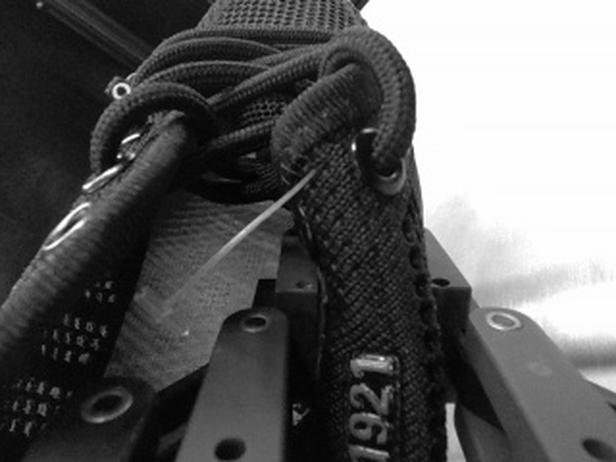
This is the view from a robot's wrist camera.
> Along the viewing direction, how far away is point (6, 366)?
2.4in.
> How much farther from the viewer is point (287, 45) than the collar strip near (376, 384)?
1.1in.
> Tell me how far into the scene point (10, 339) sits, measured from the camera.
2.4in.
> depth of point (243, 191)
3.8in.
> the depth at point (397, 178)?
2.8in.
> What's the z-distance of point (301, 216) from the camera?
2.9in.
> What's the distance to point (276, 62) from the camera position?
3.5in.
